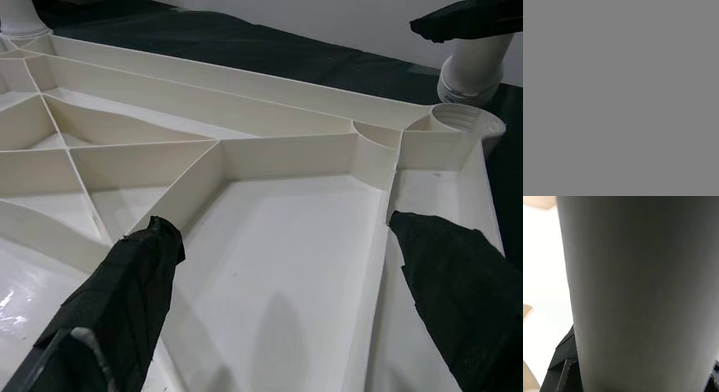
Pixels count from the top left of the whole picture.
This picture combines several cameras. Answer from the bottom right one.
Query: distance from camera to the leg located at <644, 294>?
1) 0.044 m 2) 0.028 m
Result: 1
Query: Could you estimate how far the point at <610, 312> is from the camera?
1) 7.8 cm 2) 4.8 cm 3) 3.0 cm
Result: 2
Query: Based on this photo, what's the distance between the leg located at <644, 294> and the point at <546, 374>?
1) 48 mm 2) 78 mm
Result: 1
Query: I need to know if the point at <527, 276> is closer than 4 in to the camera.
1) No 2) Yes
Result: 1
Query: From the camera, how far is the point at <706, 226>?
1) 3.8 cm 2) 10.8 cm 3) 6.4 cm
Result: 1
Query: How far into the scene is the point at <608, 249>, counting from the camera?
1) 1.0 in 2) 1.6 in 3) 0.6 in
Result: 2
